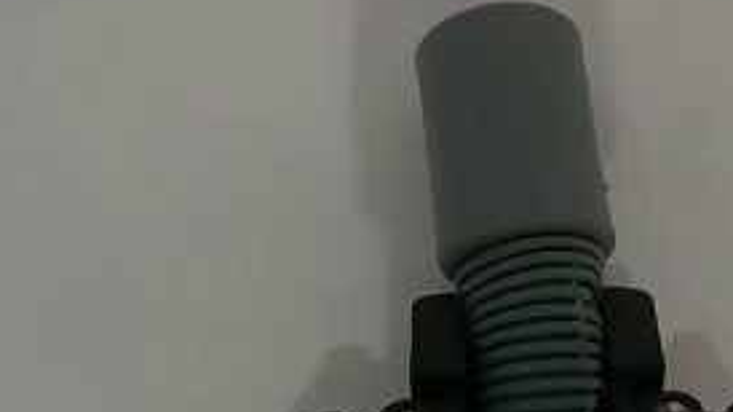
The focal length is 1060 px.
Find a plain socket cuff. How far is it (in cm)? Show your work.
Location: (509, 135)
Edges: (427, 144), (591, 121)
Apparent size = √((591 − 427)² + (144 − 121)²) = 166 px
Real size ≈ 2.8 cm
Distance = focal length × real size / apparent size = 1060 × 2.8 / 166 = 17.9 cm
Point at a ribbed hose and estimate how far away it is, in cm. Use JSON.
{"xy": [536, 373], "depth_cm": 16.4}
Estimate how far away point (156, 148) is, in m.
0.210
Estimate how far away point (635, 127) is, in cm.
20.4
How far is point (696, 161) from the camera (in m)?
0.199
